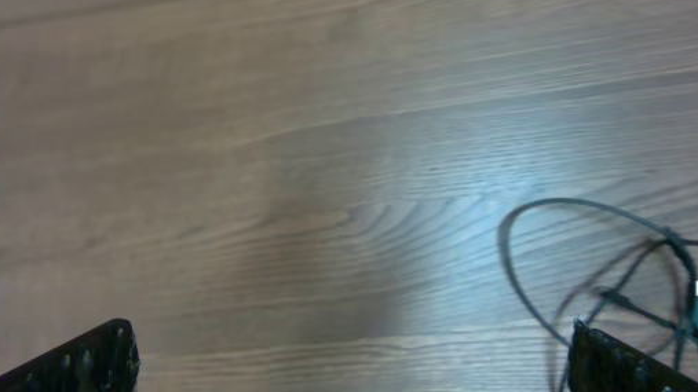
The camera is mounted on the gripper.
the spot at pixel 309,147 depth from viewpoint (cm) = 44.8
distance from camera to the spot at pixel 76,268 (cm) = 46.4
the spot at pixel 255,219 range from camera (cm) = 44.7
Distance (the spot at pixel 428,96, the spot at pixel 167,2) (cm) = 30.4
measured depth of the spot at pixel 428,96 (cm) = 43.9
the spot at pixel 167,2 depth estimate (cm) = 48.7
